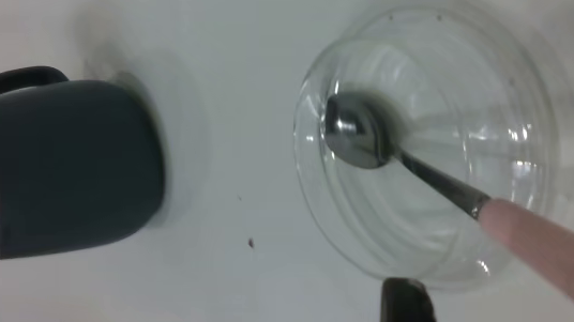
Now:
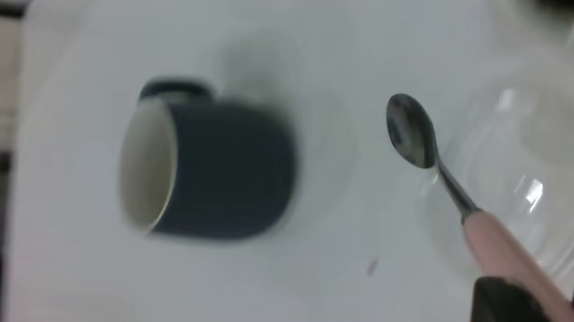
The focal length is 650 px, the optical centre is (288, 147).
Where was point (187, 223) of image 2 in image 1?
[35, 240]
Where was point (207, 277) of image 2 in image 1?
[122, 277]
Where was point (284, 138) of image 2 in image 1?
[139, 110]
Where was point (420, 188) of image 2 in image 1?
[272, 143]
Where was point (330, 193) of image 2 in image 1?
[196, 164]
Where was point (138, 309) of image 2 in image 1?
[80, 319]
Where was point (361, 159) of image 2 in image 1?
[213, 119]
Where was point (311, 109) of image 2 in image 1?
[157, 70]
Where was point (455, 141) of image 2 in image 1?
[290, 77]
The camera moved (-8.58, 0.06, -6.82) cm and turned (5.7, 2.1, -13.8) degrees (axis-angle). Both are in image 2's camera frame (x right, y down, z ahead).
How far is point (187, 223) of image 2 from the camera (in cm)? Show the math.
Same point in image 1: (35, 240)
Lens distortion: small
Without the rotation = (35, 240) rotated by (-5.7, -2.1, 13.8) degrees = (-20, 240)
Disparity in x = -20 − 187 = -207 px
Pixels from centre = -20 − 288 = -308 px
Depth = (focal length × move right − pixels from centre × move ahead) ÷ disparity = (650 × (-8.58) − (-308) × (-6.82)) ÷ (-207) = (-5577 − 2100.56) ÷ (-207) = -7677.56 ÷ (-207) = 37.1 cm
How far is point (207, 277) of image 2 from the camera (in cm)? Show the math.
Same point in image 1: (122, 277)
Lens distortion: small
Without the rotation = (122, 277) rotated by (-5.7, -2.1, 13.8) degrees = (57, 299)
Disparity in x = 57 − 207 = -150 px
Pixels from centre = 57 − 288 = -231 px
Depth = (focal length × move right − pixels from centre × move ahead) ÷ disparity = (650 × (-8.58) − (-231) × (-6.82)) ÷ (-150) = (-5577 − 1575.42) ÷ (-150) = -7152.42 ÷ (-150) = 47.7 cm
